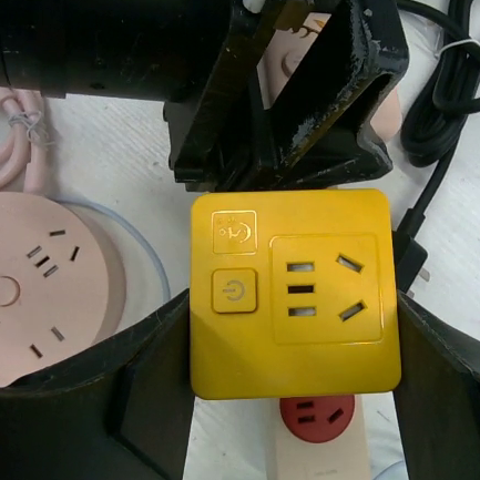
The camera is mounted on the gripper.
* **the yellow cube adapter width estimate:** 5.6 cm
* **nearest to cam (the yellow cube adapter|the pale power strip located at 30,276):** the yellow cube adapter
